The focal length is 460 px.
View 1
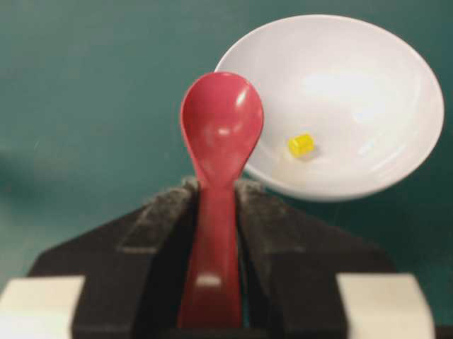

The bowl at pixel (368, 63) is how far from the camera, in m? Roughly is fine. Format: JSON {"value_m": 0.34}
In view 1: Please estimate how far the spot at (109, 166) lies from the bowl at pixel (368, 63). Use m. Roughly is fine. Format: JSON {"value_m": 0.21}
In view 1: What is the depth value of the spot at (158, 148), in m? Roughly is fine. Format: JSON {"value_m": 0.36}
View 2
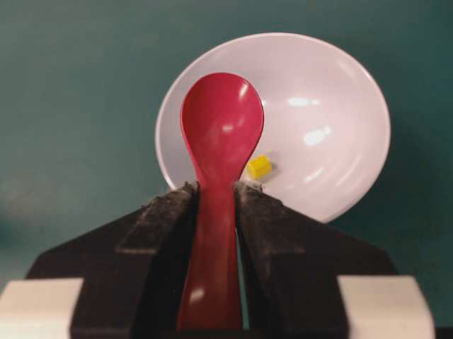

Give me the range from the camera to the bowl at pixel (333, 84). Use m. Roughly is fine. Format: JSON {"value_m": 0.33}
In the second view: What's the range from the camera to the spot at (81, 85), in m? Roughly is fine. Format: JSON {"value_m": 0.41}
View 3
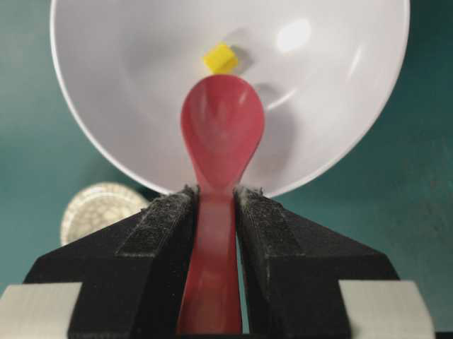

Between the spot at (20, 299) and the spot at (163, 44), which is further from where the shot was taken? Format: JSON {"value": "spot at (163, 44)"}
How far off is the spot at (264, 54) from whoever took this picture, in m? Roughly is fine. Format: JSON {"value_m": 0.24}
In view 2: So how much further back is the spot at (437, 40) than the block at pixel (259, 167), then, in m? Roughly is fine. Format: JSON {"value_m": 0.06}
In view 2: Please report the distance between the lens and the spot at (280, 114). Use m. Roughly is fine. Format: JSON {"value_m": 0.36}
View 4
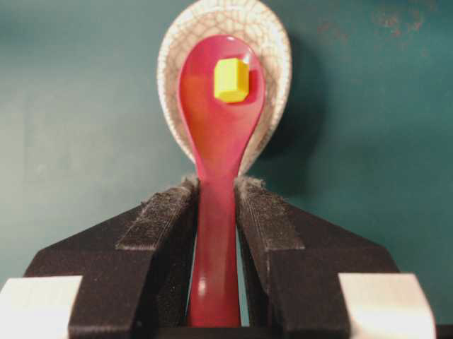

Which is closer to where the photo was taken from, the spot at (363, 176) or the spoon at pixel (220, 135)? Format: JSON {"value": "spoon at pixel (220, 135)"}
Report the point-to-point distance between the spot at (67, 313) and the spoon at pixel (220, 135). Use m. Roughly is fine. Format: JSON {"value_m": 0.11}
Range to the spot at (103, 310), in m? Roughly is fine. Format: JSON {"value_m": 0.07}
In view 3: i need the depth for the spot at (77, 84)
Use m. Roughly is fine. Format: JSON {"value_m": 0.20}
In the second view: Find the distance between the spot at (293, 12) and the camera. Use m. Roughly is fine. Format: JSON {"value_m": 0.42}
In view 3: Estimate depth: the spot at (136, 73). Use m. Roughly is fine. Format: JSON {"value_m": 0.22}
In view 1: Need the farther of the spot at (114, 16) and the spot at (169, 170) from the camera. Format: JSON {"value": "spot at (114, 16)"}
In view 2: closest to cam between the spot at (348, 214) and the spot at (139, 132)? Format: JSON {"value": "spot at (348, 214)"}
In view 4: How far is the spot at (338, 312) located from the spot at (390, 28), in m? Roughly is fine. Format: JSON {"value_m": 0.19}
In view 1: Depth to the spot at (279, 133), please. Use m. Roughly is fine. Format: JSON {"value_m": 0.35}
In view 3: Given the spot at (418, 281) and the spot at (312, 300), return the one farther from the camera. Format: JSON {"value": "spot at (418, 281)"}
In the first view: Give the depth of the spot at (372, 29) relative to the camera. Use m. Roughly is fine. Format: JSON {"value_m": 0.33}
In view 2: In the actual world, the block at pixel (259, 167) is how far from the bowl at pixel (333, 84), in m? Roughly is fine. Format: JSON {"value_m": 0.08}
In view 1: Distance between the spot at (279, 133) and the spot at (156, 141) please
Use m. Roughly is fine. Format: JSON {"value_m": 0.10}
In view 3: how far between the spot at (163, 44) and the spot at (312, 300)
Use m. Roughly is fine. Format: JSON {"value_m": 0.18}
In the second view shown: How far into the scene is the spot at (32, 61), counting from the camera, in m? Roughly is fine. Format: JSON {"value_m": 0.43}
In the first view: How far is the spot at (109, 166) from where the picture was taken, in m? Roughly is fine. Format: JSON {"value_m": 0.36}
